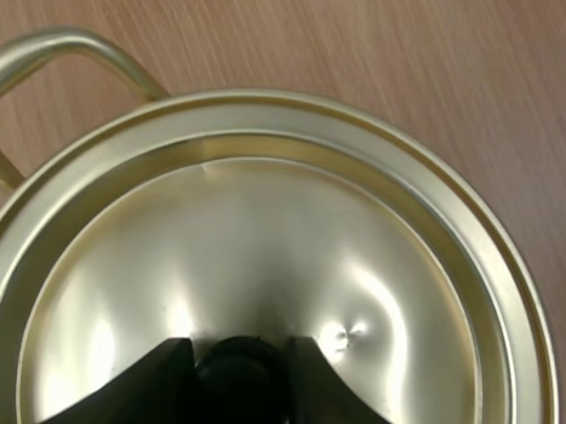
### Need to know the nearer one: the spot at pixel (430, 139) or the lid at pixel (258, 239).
It's the lid at pixel (258, 239).

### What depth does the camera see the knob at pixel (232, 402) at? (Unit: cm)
I'd say 11.0 centimeters.

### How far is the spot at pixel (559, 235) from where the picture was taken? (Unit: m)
The camera is 0.194 meters from the spot at pixel (559, 235).

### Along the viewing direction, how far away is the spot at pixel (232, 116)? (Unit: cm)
Roughly 13.7 centimeters from the viewpoint.

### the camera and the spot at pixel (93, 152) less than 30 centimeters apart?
Yes

